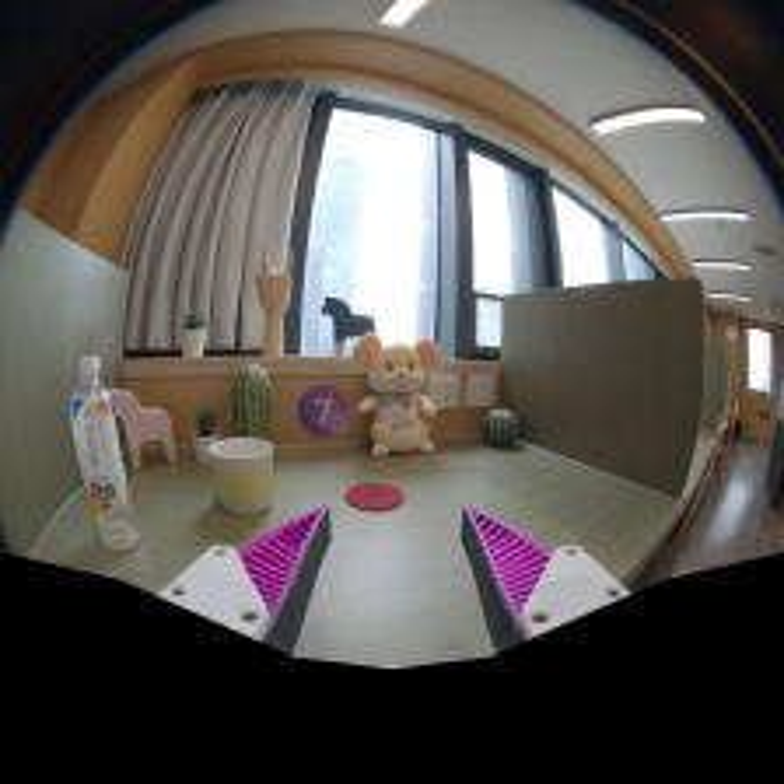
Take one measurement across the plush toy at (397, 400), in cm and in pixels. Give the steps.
Physical size ≈ 22.1 cm
Edges: (397, 344), (397, 449)
Size in the image = 449 − 344 = 105 px
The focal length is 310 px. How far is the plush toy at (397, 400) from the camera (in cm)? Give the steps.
Distance = focal length × physical size / size in the image = 310 × 22.1 / 105 = 65.2 cm
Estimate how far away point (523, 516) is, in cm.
38.3
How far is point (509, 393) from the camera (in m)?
0.803
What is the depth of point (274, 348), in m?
0.698
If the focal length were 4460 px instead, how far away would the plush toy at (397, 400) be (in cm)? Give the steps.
Distance = focal length × physical size / size in the image = 4460 × 22.1 / 105 = 938.7 cm
